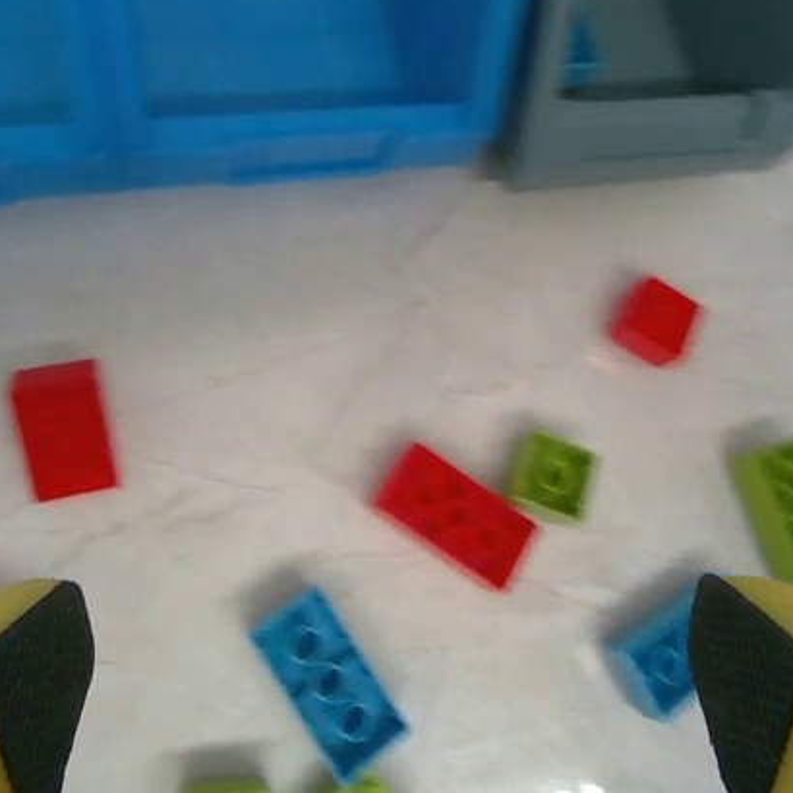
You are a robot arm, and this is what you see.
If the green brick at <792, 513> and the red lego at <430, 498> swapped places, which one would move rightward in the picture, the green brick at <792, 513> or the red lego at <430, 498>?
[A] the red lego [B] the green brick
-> A
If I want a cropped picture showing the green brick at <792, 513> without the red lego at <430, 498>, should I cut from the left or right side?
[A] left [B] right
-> A
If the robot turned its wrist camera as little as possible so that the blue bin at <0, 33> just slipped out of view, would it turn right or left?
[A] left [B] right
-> B
